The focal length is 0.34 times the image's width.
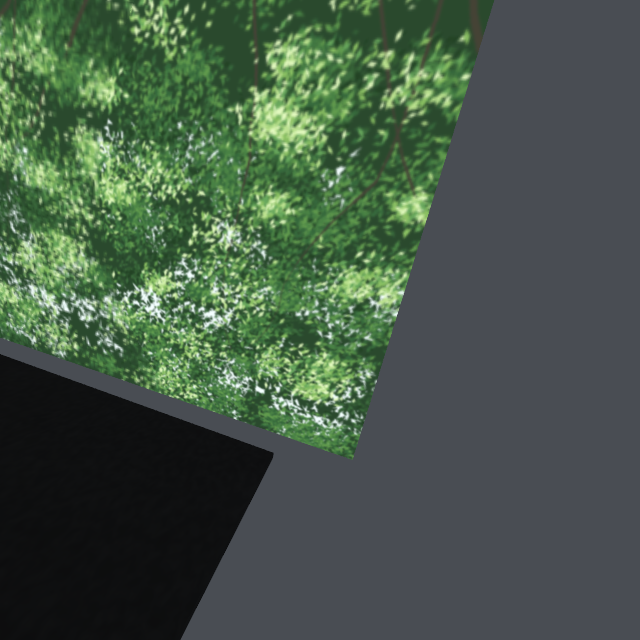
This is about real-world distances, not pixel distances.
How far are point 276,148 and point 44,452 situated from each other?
7.154ft

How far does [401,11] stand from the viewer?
3.831 ft

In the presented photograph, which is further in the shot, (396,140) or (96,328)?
(96,328)

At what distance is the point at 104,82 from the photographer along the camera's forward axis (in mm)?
1561

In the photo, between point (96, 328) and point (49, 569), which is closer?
point (49, 569)

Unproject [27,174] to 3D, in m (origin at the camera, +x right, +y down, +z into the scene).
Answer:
(-2.235, -1.112, 1.863)

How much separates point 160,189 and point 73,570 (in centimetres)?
200.6

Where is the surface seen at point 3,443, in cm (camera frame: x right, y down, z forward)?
(-178.1, 69.5, 137.2)

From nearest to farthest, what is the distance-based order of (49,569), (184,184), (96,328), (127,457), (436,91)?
(49,569) < (436,91) < (127,457) < (184,184) < (96,328)

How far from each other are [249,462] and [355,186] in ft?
5.947

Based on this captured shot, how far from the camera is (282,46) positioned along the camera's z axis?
130.6 cm

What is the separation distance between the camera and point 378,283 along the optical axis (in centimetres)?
150.0

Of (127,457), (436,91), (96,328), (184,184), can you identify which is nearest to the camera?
(436,91)

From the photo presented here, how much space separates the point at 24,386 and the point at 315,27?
116.93 inches

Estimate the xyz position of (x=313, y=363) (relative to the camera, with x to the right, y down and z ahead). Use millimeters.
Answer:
(-46, 309, 1732)

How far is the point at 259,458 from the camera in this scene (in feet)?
5.284

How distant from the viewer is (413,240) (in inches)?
55.10

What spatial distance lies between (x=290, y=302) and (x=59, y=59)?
2.176 m

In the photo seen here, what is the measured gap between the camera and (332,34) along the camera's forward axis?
1247mm

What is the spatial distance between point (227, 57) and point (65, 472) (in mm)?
2438

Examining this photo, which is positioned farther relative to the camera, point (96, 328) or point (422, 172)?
point (96, 328)

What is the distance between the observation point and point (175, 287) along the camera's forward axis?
1.825 meters

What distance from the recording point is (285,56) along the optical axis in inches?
51.74
